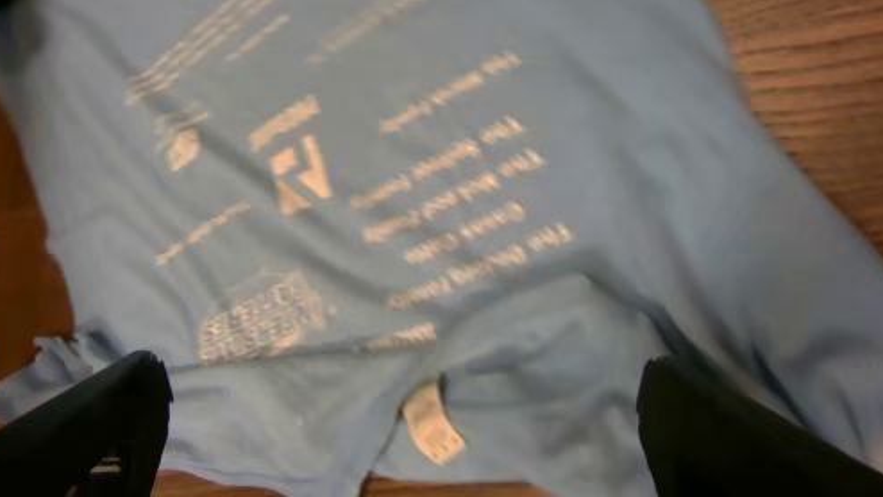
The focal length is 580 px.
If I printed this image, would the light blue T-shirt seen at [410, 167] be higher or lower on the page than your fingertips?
higher
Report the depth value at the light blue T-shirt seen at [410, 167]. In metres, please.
about 0.327 metres
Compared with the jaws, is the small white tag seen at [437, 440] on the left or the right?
right
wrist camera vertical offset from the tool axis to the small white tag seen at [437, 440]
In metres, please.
0.188 metres down
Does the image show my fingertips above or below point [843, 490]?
above
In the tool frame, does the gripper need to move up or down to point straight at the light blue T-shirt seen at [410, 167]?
down
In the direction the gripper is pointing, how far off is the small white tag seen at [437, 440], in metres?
about 0.150 metres
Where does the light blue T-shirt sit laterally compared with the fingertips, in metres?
0.003 metres to the right
